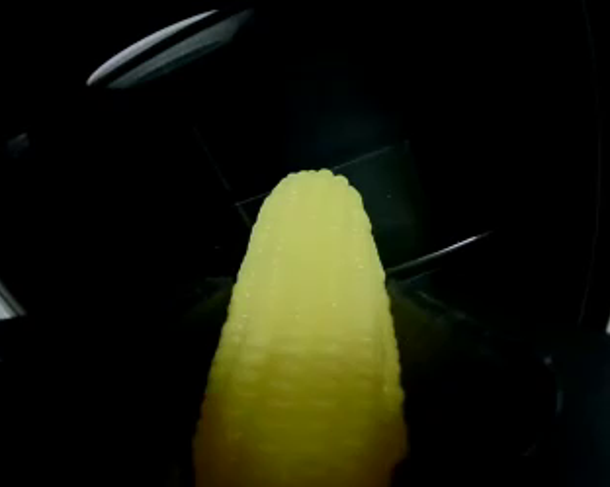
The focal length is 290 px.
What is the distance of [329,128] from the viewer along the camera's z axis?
370 mm

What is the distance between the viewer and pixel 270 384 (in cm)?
8.6

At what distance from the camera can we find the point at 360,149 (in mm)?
384

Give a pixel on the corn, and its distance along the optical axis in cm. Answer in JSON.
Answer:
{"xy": [300, 368], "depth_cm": 8.9}

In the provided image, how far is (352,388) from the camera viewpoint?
0.282 feet

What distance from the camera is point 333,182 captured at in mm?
118

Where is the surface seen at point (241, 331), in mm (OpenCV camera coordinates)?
(-19, 28, 96)

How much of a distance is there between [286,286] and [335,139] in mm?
320

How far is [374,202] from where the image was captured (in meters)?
0.432

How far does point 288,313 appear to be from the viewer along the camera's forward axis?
0.098 metres

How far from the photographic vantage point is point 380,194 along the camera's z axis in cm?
42.1

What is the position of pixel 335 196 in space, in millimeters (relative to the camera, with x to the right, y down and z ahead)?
(12, -18, 116)
